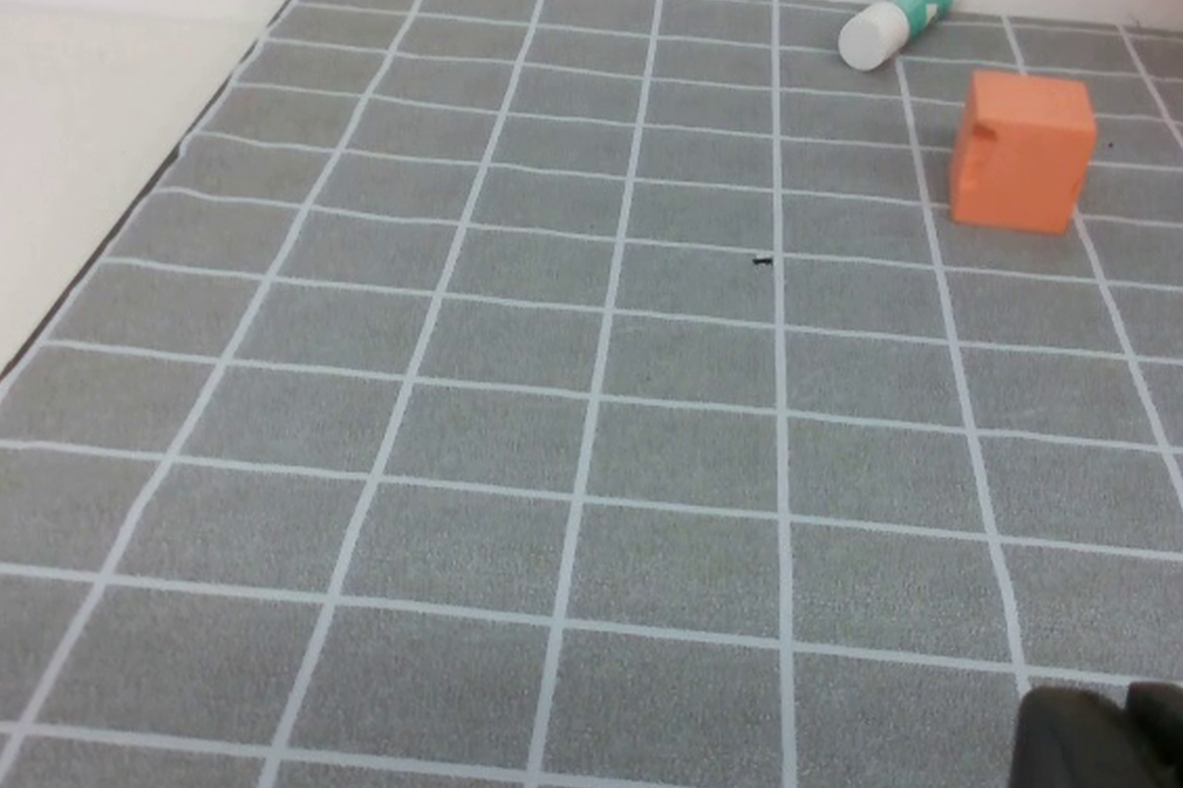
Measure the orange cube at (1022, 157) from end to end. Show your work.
Real size: about 4.9 cm
Endpoints: (1014, 229), (1033, 77)
Apparent size = sqrt((1033 - 1014)^2 + (229 - 77)^2) = 153 px
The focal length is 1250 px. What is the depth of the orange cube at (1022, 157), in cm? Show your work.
Distance from the camera = focal length * real size / apparent size = 1250 * 4.9 / 153 = 40.0 cm
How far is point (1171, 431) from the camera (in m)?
0.34
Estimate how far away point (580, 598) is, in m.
0.28
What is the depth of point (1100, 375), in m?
0.35
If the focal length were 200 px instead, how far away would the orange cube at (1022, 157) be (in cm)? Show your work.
Distance from the camera = focal length * real size / apparent size = 200 * 4.9 / 153 = 6.4 cm
